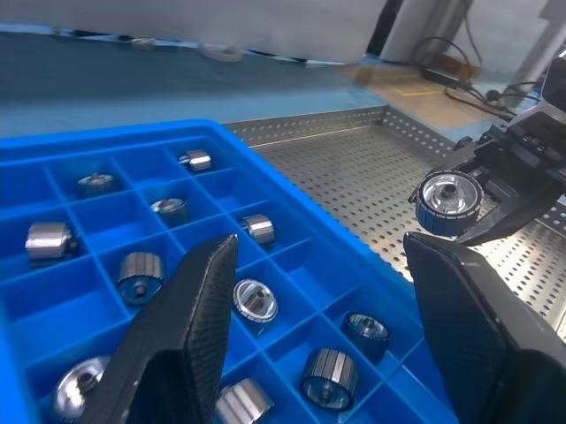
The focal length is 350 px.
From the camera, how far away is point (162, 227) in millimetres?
264

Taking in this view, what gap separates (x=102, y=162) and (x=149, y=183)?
45 mm

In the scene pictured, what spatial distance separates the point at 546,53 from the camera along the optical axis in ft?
2.794

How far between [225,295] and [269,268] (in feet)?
0.583

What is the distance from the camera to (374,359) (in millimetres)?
241

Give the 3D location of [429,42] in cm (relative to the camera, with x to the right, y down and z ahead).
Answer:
(47.4, -56.9, 111.5)

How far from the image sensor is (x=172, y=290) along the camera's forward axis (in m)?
0.072

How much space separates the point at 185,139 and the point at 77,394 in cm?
25.0

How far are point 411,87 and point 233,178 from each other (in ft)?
2.521

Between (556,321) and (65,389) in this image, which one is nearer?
(65,389)

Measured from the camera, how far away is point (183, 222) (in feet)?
0.977

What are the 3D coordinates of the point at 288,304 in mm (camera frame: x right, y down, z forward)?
(3, 65, 254)

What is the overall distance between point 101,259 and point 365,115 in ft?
1.695

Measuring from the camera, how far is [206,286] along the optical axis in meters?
0.073

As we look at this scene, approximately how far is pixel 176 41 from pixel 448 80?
2.633ft

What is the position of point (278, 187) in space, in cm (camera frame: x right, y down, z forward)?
(-0.5, -2.6, 31.3)

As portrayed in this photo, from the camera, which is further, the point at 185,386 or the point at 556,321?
the point at 556,321

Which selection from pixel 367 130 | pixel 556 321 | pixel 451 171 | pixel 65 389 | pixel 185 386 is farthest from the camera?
pixel 367 130

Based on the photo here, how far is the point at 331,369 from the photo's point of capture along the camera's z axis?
8.14 inches

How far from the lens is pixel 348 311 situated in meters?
0.275

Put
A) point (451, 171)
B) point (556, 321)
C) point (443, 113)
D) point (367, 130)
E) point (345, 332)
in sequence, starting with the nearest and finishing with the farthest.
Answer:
point (451, 171), point (345, 332), point (556, 321), point (367, 130), point (443, 113)

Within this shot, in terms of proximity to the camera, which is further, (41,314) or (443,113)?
(443,113)

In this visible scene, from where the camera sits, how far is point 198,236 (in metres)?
0.285
